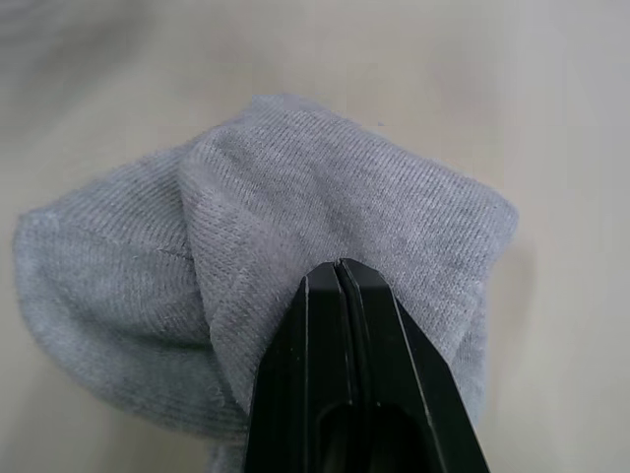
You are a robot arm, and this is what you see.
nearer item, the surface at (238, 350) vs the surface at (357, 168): the surface at (238, 350)
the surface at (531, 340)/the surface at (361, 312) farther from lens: the surface at (531, 340)
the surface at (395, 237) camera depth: 0.097m
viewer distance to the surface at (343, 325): 0.067m
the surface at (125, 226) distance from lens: 0.093m
